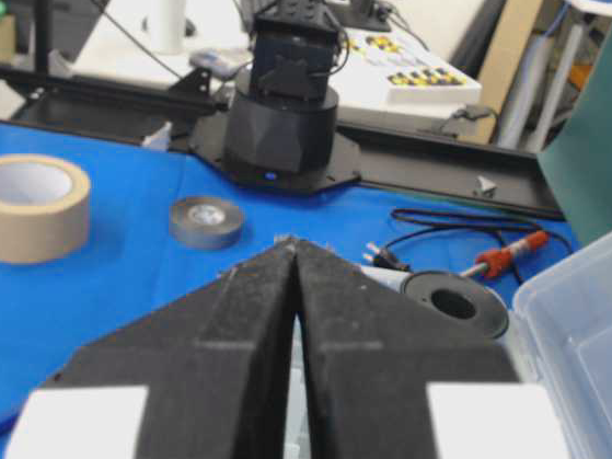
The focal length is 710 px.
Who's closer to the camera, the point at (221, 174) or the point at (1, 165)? point at (1, 165)
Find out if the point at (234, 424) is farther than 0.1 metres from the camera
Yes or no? no
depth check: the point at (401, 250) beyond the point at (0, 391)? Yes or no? yes
